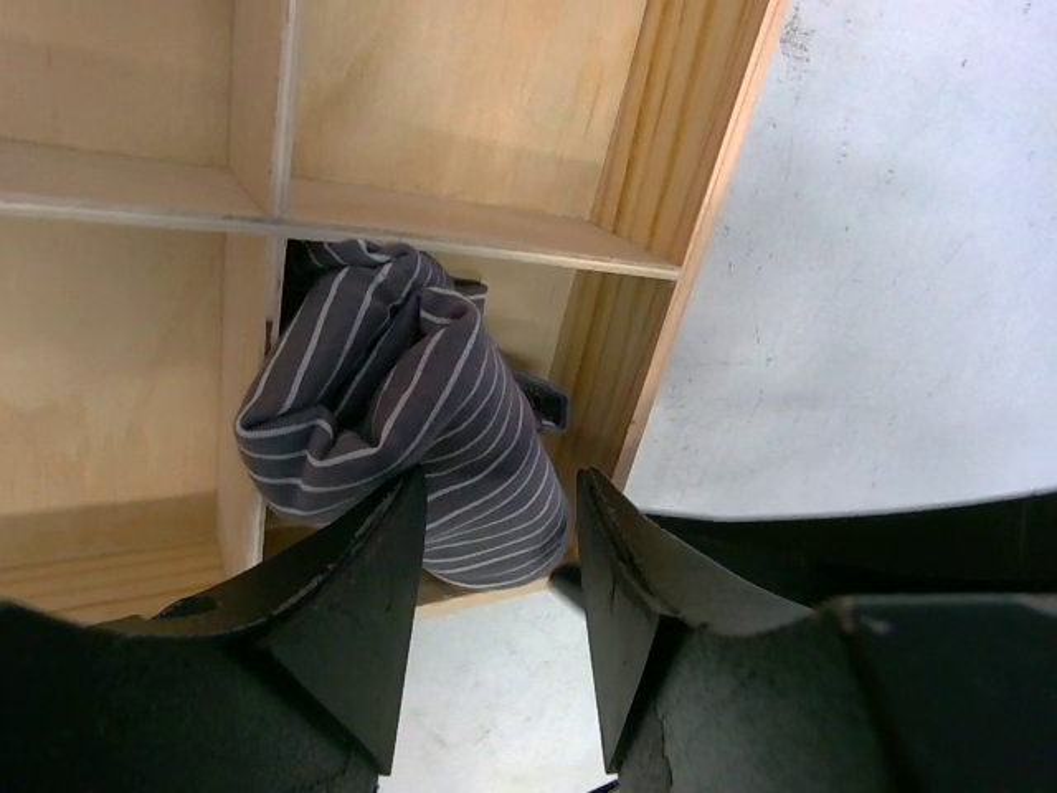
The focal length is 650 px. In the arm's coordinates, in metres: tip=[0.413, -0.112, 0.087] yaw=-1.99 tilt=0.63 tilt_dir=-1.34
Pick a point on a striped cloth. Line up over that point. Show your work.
Striped cloth: pixel (383, 380)
Going straight down, the gripper lands at: (493, 467)
Gap right in the picture ≈ -0.023 m
Gap up in the picture ≈ 0.027 m
Picture right, in the arm's axes = (cos(yaw), sin(yaw)) = (cos(-1.99), sin(-1.99)) = (-0.407, -0.913)
Picture up, in the arm's axes = (-sin(yaw), cos(yaw)) = (0.913, -0.407)
Move = gap right × picture right + gap up × picture up = -0.023 × (-0.407, -0.913) + 0.027 × (0.913, -0.407) = (0.034, 0.010) m
Goal = tip + move = (0.413, -0.112) + (0.034, 0.010) = (0.447, -0.102) m
Distance to move = √(0.034² + 0.010²) = 0.035 m
Lined up before the move (within 0.02 m)? 0.035 ≥ 0.02, so no
